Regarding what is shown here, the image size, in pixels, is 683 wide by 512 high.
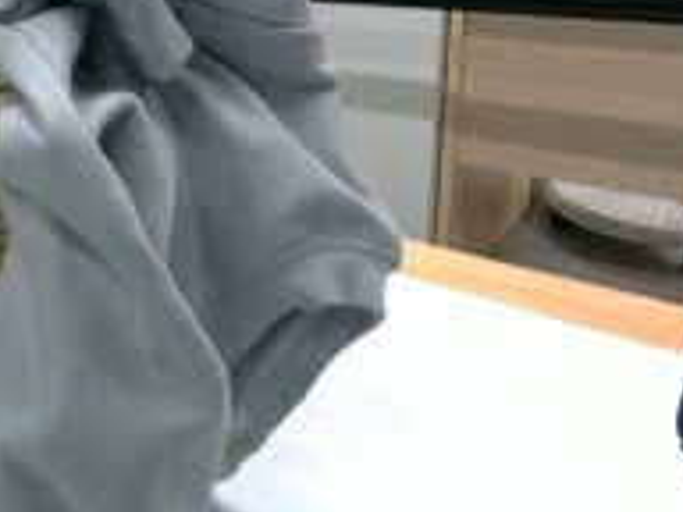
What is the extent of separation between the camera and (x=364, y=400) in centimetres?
38.0

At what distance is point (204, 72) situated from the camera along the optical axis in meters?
0.218

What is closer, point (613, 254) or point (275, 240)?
point (275, 240)

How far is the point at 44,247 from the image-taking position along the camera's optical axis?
0.528 feet

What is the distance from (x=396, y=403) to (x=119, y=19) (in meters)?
0.247

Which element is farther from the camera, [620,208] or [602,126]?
[620,208]

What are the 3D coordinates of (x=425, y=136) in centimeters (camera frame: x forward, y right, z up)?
(154.7, 15.8, 23.4)

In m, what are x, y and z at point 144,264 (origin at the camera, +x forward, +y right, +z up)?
(0.160, -0.042, -0.002)

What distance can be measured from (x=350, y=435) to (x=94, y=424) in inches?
7.81

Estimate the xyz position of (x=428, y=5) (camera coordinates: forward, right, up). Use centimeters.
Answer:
(117.7, 12.7, 37.7)

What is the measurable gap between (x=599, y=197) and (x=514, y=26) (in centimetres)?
67.1

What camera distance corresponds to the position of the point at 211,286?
228 mm

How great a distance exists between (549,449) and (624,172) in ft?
3.887

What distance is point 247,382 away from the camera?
0.241 m

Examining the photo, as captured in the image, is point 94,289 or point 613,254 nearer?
point 94,289

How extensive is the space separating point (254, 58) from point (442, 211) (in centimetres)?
139.3

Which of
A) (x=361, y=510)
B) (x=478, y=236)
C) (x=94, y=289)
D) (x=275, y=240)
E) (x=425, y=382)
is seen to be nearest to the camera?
(x=94, y=289)

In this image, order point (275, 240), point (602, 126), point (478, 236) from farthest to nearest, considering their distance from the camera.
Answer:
point (478, 236), point (602, 126), point (275, 240)

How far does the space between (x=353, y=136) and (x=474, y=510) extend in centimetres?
134.3

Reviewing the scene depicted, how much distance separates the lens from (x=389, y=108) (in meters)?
1.555

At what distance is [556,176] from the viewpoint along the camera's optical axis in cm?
149.8

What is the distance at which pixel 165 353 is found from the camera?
0.560 ft

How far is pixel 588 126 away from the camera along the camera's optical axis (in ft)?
4.706
